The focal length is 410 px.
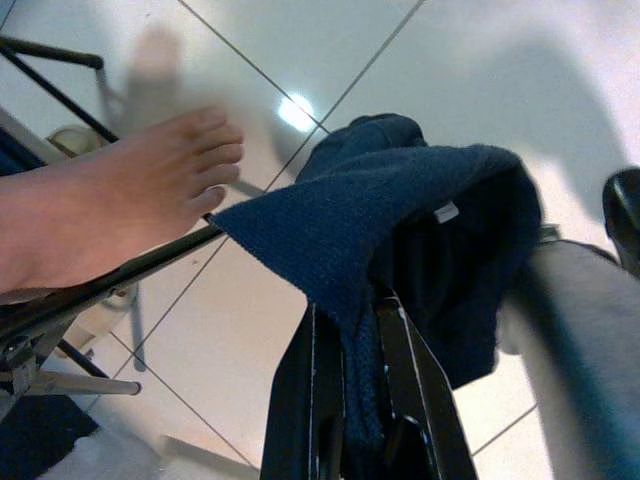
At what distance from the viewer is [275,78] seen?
703mm

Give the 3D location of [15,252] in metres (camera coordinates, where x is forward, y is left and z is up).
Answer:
(0.214, 0.161, -0.007)

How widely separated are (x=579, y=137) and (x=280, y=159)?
1.575ft

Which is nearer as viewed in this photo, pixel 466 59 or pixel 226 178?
pixel 226 178

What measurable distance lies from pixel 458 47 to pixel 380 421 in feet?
2.194

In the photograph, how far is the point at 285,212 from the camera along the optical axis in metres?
0.083

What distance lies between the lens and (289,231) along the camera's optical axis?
79mm

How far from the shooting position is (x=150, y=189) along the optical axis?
0.267 meters

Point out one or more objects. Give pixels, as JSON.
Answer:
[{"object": "dark blue knitted garment", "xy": [400, 210]}]

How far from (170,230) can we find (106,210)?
51 mm

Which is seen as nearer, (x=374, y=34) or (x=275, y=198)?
(x=275, y=198)

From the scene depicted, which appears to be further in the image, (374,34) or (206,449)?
(206,449)

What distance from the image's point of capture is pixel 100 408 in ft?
3.309

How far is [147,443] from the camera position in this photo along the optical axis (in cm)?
100.3

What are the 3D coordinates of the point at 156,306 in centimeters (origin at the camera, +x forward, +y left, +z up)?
(90.3, 36.6, -14.8)

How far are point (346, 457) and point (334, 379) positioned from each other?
0.041 feet

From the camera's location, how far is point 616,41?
0.565 meters

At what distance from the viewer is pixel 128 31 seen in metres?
0.770
